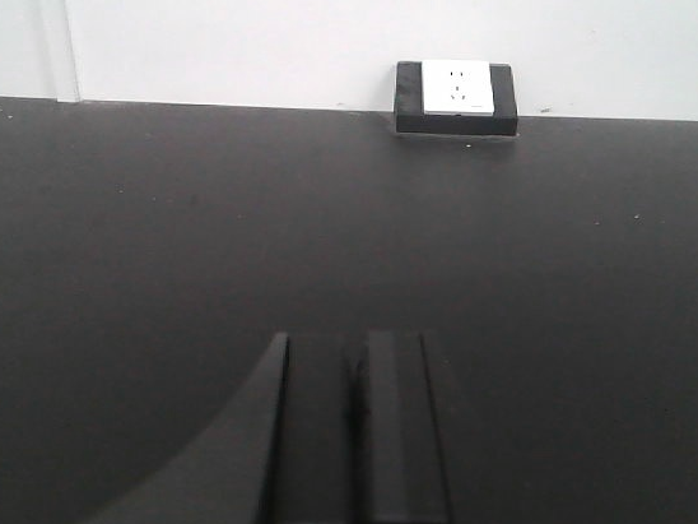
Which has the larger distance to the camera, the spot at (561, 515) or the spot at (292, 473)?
Farther: the spot at (561, 515)
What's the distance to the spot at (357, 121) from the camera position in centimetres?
Approximately 79.0 centimetres.
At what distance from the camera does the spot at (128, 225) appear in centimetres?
Approximately 53.5 centimetres.
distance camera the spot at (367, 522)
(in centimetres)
7.3 centimetres, roughly.
